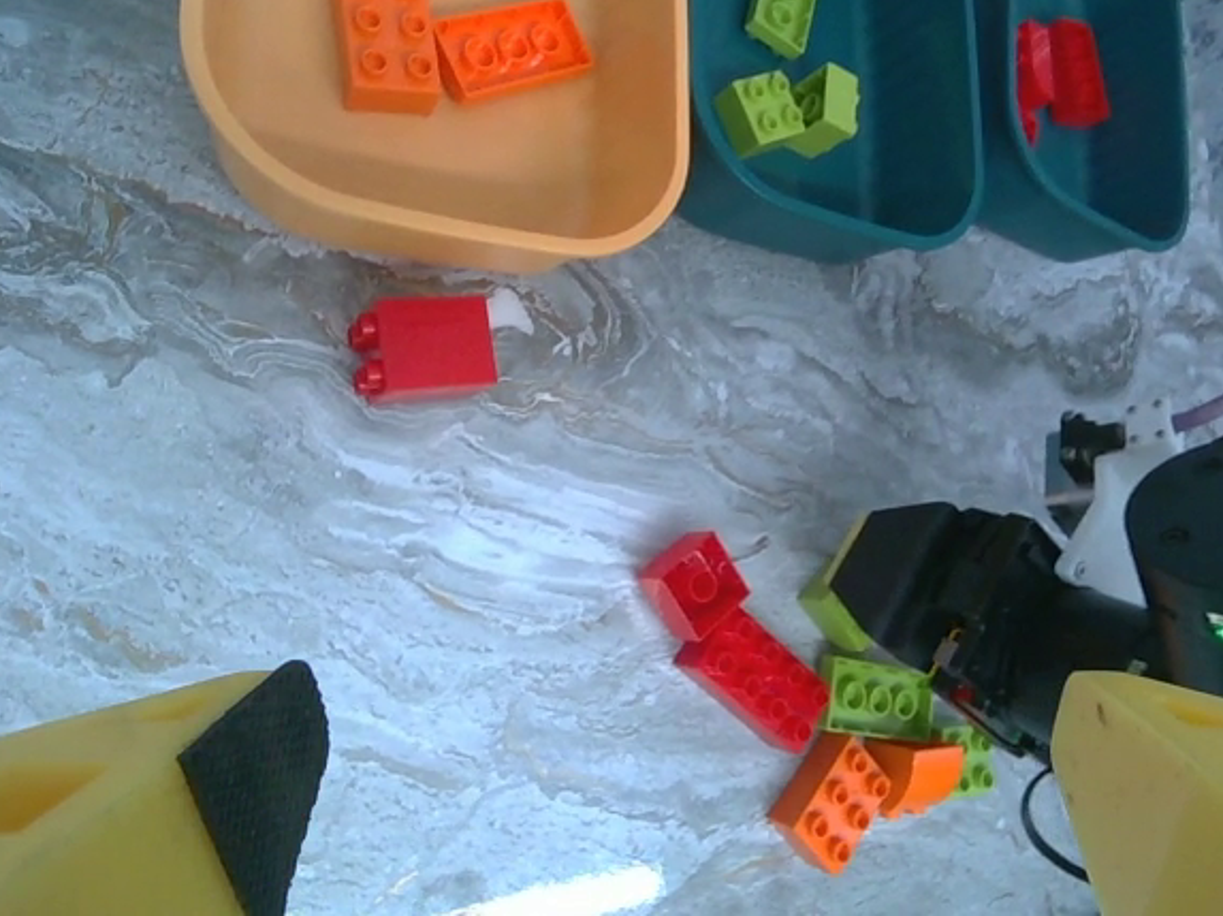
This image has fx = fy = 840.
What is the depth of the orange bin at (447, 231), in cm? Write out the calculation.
Physical size ≈ 16.2 cm
Opposite edges: (188, 82), (688, 82)
Size in pixels = 688 - 188 = 500 px
Distance = focal length * physical size / size in pixels = 840 * 16.2 / 500 = 27.2 cm
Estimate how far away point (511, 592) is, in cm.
31.5
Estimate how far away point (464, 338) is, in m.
0.29
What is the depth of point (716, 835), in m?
0.34
